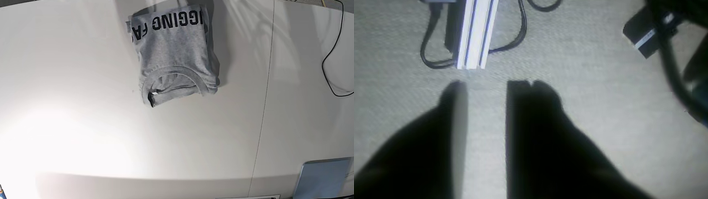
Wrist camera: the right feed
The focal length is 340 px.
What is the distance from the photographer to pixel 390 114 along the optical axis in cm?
73.4

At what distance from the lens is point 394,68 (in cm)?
67.0

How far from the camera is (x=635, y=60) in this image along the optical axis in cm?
87.6

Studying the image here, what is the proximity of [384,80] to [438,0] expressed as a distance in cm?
23.2

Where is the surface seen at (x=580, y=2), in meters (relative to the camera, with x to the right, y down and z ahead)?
(0.097, -0.195, 0.721)

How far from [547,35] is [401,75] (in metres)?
0.316

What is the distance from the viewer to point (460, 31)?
0.594m

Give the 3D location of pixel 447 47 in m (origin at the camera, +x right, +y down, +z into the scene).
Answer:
(-0.158, -0.098, 0.643)

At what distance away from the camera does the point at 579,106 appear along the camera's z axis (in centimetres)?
91.8

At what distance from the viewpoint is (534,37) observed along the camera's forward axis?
2.413 feet

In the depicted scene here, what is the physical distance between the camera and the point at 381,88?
0.687 meters

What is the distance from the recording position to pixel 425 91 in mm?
727

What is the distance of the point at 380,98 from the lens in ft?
2.301

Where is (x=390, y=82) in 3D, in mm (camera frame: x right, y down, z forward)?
(-289, -36, 686)

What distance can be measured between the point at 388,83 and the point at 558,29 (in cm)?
37.4
